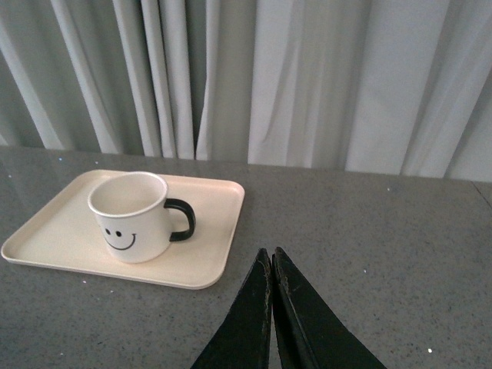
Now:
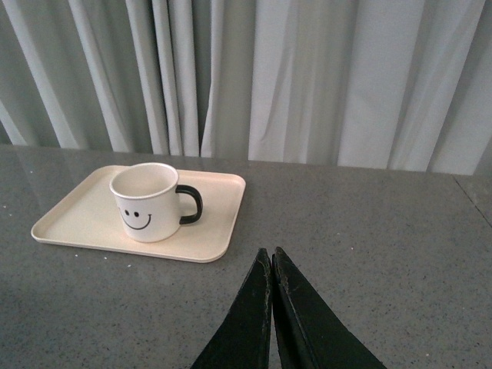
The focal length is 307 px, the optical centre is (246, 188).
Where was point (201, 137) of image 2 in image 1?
[196, 138]
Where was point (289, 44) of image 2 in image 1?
[294, 36]
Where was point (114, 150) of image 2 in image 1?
[102, 151]
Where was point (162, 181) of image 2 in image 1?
[148, 195]
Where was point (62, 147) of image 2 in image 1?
[46, 147]
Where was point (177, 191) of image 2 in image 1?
[166, 206]
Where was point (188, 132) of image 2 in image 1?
[182, 133]
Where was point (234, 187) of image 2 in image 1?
[232, 196]
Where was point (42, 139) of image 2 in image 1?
[25, 139]
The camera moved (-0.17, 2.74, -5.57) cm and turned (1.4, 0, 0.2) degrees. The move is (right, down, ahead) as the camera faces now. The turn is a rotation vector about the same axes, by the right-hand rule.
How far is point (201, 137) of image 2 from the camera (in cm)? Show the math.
In image 1: (196, 138)
Lens distortion: small
Corrected for the turn = (196, 138) rotated by (-1.4, 0, -0.2) degrees = (196, 146)
Shift in y = 146 - 137 = 9 px, too small to triangulate
Estimated depth ~ 67.8 cm
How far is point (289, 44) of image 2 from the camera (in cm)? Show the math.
In image 1: (294, 36)
Lens distortion: small
Corrected for the turn = (294, 36) rotated by (-1.4, 0, -0.2) degrees = (293, 45)
Shift in x = 293 - 289 = 4 px, too small to triangulate
Estimated depth ~ 50.9 cm
